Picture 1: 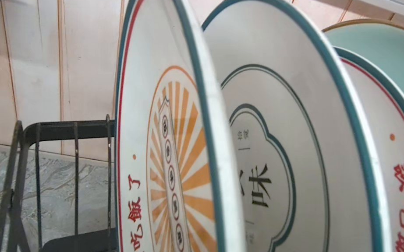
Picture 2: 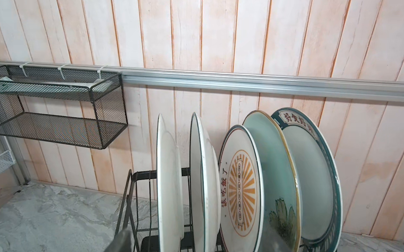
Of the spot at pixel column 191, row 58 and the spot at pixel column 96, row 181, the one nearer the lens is the spot at pixel column 191, row 58.
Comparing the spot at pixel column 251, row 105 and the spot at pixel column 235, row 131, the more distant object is the spot at pixel column 251, row 105.
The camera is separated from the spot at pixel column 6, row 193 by 70 cm.
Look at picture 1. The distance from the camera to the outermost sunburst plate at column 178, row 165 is 15 cm.
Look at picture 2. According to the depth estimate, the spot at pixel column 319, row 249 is 27 cm from the camera.
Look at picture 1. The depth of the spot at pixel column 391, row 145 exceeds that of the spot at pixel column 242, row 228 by 8 cm.
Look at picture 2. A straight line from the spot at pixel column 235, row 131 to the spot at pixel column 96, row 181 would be 58 cm long.
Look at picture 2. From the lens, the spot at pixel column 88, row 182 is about 73 cm away.
